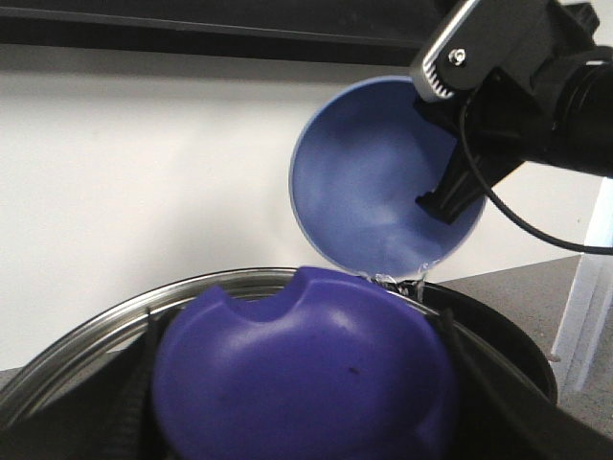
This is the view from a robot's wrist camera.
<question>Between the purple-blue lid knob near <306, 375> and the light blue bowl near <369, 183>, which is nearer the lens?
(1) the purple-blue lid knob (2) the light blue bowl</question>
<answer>(1) the purple-blue lid knob</answer>
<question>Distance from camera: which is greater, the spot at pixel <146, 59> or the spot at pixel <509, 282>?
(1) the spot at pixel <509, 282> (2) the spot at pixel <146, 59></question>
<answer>(1) the spot at pixel <509, 282></answer>
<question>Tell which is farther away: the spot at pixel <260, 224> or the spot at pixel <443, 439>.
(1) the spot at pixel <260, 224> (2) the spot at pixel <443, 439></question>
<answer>(1) the spot at pixel <260, 224></answer>
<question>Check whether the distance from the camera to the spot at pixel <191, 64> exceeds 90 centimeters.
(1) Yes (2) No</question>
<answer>(2) No</answer>
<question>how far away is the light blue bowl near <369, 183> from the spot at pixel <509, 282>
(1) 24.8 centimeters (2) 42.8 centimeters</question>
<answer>(2) 42.8 centimeters</answer>
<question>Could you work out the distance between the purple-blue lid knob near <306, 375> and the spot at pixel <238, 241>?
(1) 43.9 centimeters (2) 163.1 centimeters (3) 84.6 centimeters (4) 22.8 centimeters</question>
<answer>(1) 43.9 centimeters</answer>
